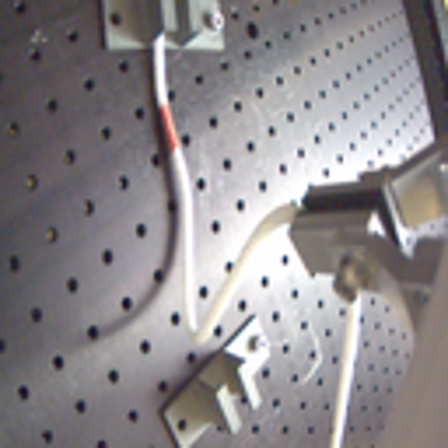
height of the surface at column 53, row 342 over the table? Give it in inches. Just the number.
0.0

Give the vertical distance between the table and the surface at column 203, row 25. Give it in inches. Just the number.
1.0

